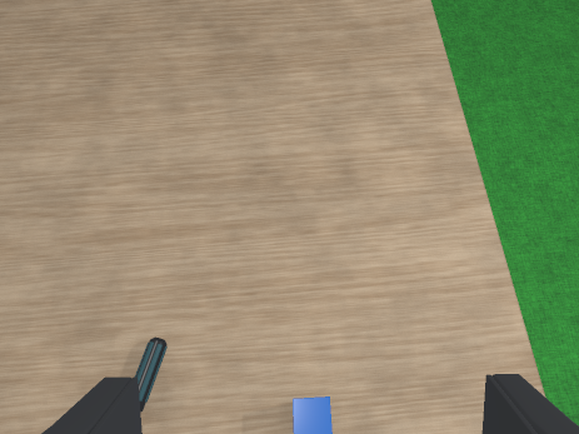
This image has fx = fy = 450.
Input: Report the depth value at the screwdriver at column 149, row 368. Answer in m.
Output: 0.377 m
Input: How far away from the viewer does the spot at column 458, row 30 sit? Answer in m.
Output: 1.783 m
Input: How far into the scene is the spot at column 191, row 25, counting from the camera? Answer in m.
Output: 0.574 m
Input: Guess how far the spot at column 215, row 140 is from the lens. Answer in m.
Output: 0.494 m
Input: Tell me how much more distant the spot at column 196, row 247 is than the spot at column 500, row 418. Answer in m.
Output: 0.349 m
Input: camera to the spot at column 175, row 48 distance pls
Answer in m.
Output: 0.559 m
